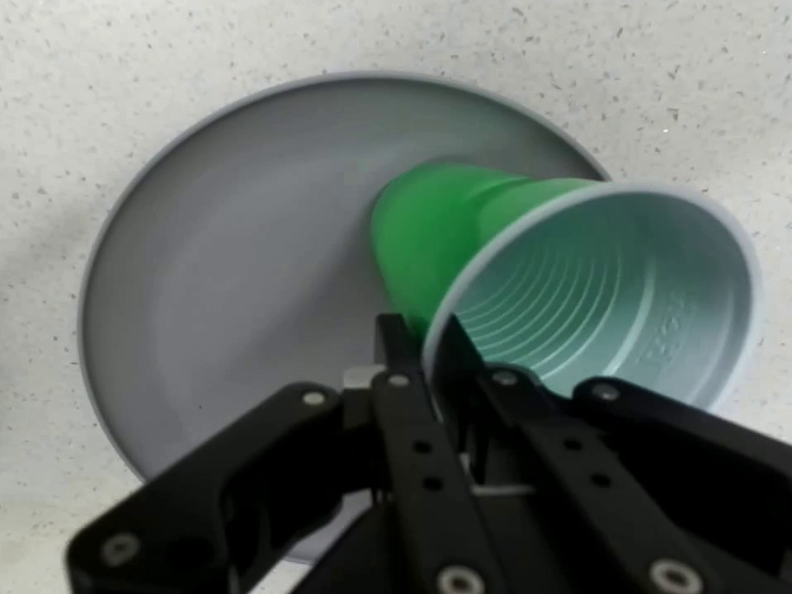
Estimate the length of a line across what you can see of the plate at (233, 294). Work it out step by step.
Physical size ≈ 22.4 cm
Opposite edges: (90, 394), (478, 89)
Size in the image = √((478 - 90)² + (394 - 89)²) = 494 px
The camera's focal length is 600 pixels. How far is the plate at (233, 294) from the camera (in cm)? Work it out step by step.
Distance from the camera = focal length · physical size / size in the image = 600 · 22.4 / 494 = 27.2 cm
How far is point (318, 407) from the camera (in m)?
0.117
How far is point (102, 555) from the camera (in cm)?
8.1
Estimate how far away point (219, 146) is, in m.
0.248
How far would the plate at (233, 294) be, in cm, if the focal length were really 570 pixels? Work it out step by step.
Distance from the camera = focal length · physical size / size in the image = 570 · 22.4 / 494 = 25.8 cm
